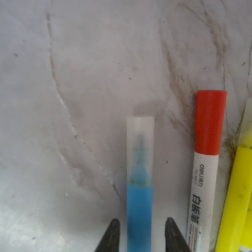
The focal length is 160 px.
* **the blue pen at (139,211) from gripper fingertips:** 1.0cm
* **lateral and vertical fingertip move to the white pen at (202,191):** Right 4.1cm / up 0.8cm
